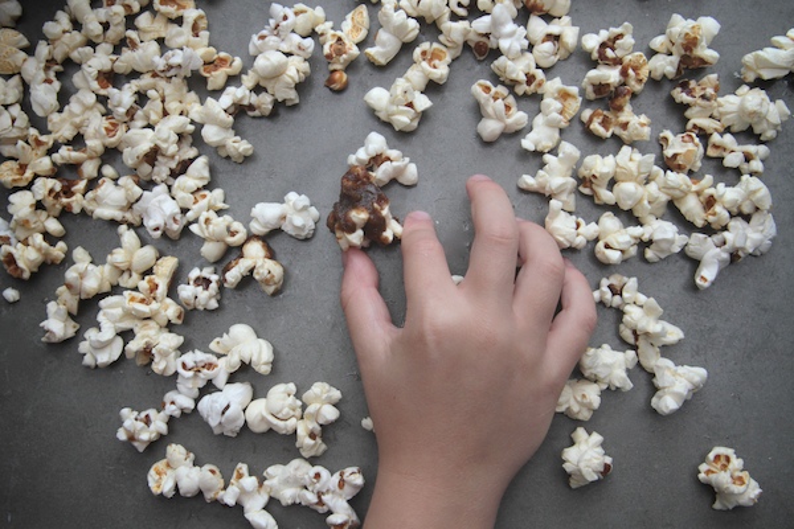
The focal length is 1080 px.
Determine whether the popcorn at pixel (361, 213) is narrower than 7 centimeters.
yes
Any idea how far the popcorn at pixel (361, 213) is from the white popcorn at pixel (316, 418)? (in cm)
8.1 centimeters
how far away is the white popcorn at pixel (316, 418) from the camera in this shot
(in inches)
16.5 inches
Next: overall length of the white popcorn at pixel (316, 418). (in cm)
2.9 centimeters
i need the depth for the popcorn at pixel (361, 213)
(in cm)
41.3 centimeters
